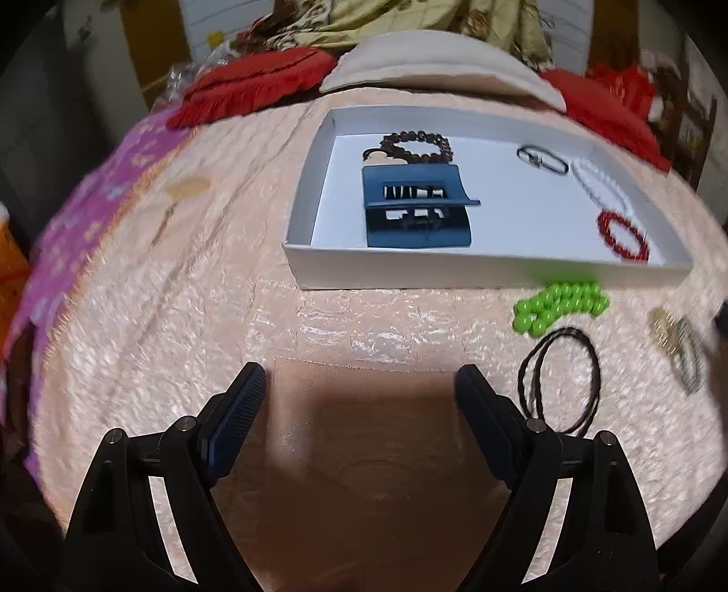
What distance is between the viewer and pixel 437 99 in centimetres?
33.8

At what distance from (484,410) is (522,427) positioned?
0.051ft

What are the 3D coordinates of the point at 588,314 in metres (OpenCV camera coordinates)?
(0.137, 0.010, 0.127)

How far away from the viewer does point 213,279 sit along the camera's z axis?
15.2 cm

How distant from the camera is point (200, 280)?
15.3 cm

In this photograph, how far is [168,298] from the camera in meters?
0.149

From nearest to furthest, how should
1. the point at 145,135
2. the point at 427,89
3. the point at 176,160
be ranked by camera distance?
the point at 176,160
the point at 427,89
the point at 145,135

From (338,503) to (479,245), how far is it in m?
0.156

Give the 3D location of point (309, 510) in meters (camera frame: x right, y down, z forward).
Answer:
(-0.020, 0.083, 0.086)

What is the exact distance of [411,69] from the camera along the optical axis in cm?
32.8

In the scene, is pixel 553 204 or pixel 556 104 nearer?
pixel 553 204

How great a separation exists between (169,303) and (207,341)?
0.046m

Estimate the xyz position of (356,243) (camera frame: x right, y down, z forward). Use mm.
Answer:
(-2, -33, 165)

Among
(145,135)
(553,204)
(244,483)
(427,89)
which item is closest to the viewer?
(244,483)

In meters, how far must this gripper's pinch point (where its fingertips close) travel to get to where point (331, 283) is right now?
0.047

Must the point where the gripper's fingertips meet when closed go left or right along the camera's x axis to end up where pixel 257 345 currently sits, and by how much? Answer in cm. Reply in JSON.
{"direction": "left", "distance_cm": 5.0}

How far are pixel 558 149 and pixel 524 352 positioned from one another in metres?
0.283

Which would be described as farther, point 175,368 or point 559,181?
point 559,181

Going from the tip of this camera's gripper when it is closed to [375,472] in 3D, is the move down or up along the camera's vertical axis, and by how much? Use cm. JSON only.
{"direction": "down", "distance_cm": 3.3}

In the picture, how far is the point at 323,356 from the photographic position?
0.414 feet

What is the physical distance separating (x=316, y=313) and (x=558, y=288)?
13.6 cm

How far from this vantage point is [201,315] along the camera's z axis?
5.49 inches

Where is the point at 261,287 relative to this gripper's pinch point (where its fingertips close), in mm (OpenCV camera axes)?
(-54, -41, 19)

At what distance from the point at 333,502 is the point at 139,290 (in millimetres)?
189

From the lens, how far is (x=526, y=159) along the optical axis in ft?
0.731

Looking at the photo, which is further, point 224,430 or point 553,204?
point 553,204

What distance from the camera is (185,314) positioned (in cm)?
14.0
